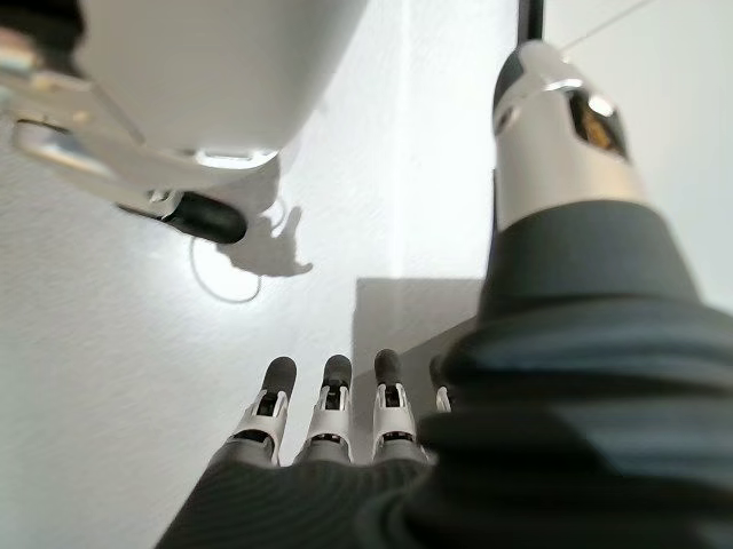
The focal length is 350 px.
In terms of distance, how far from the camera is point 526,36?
2.171 ft

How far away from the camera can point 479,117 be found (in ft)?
2.21

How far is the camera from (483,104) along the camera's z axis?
0.67 m
